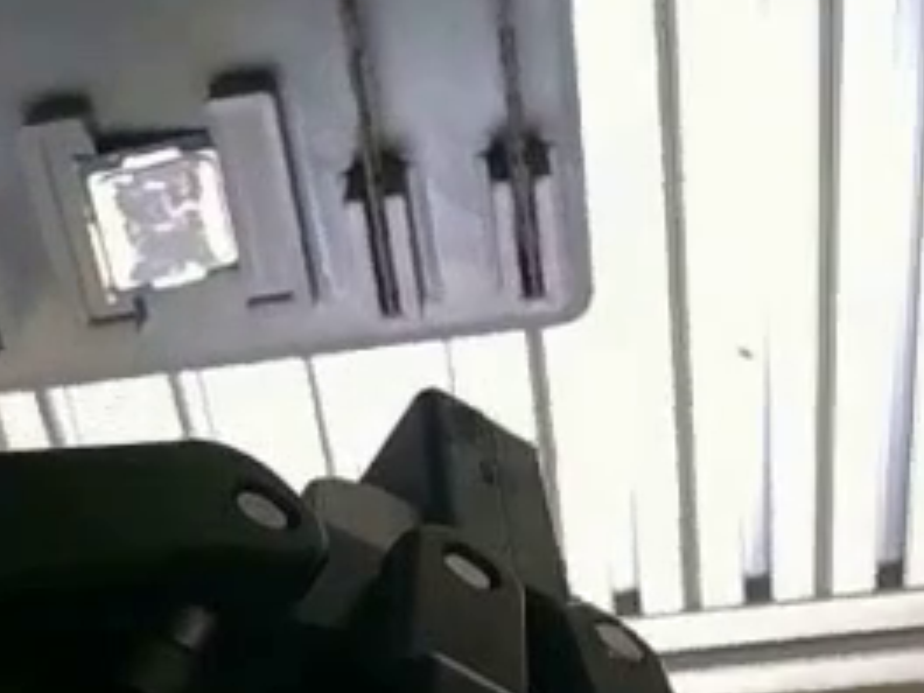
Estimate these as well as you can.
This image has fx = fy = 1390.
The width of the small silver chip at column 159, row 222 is 33 millimeters.
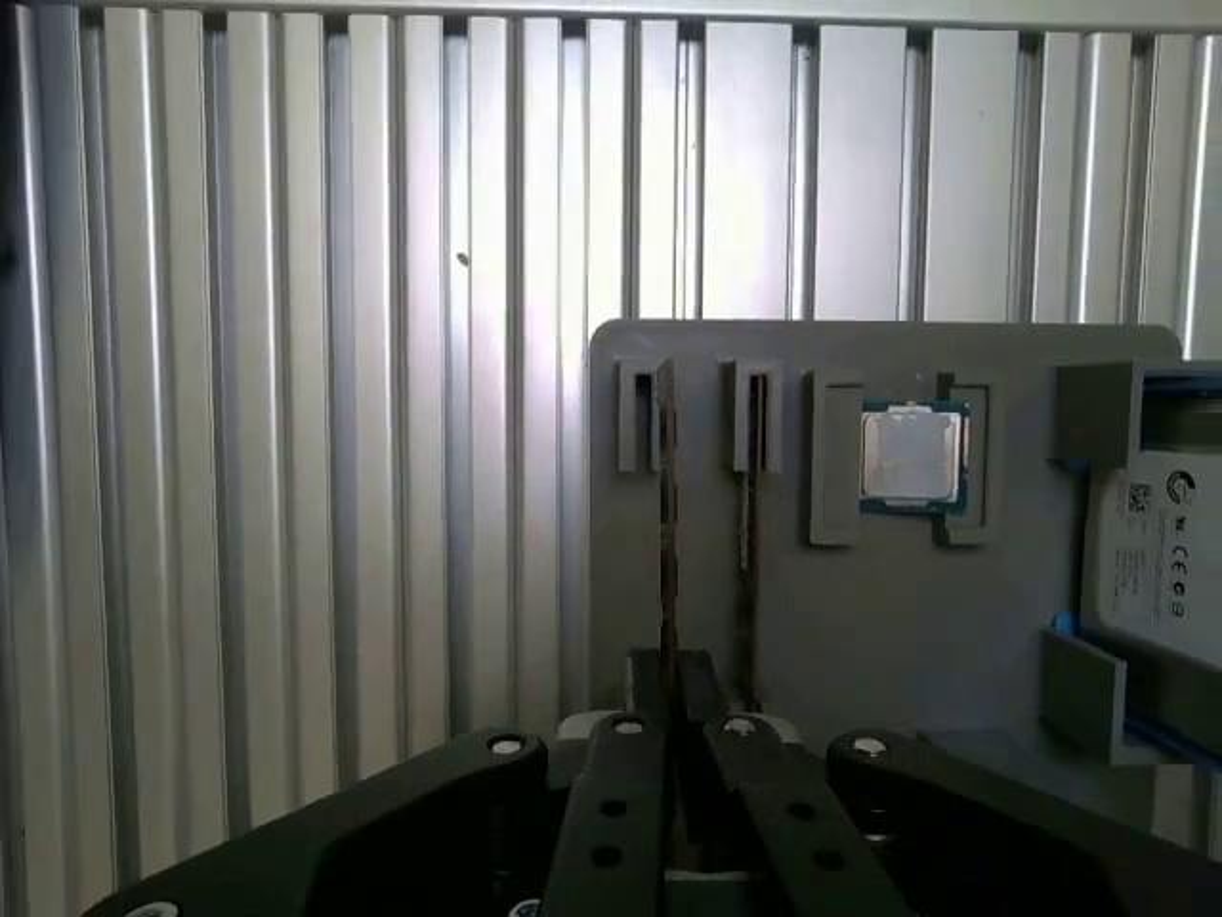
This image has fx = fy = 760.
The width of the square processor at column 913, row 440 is 33 millimeters.
